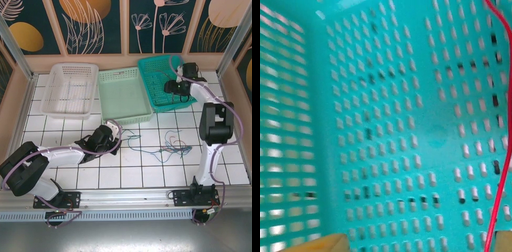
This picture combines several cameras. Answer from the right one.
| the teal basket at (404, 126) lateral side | left |
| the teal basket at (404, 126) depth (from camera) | 7.5 inches |
